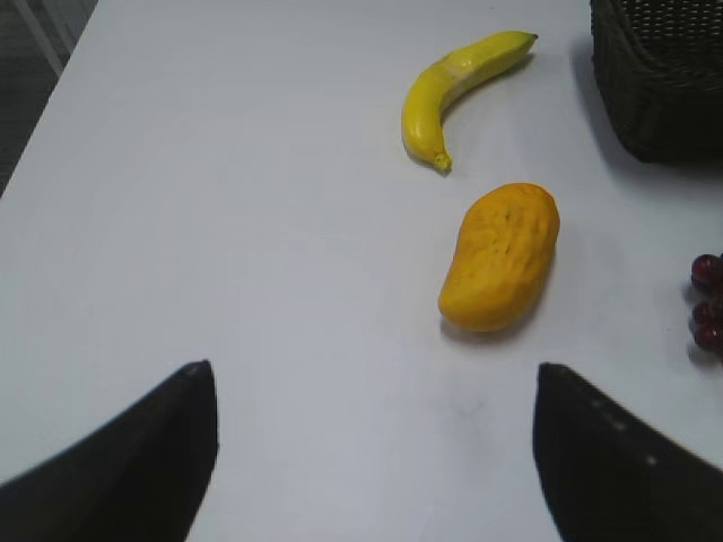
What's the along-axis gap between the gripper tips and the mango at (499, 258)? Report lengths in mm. 199
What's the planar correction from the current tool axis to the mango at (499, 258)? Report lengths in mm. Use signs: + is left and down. -75, 41
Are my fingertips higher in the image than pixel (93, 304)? no
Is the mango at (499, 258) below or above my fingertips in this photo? above
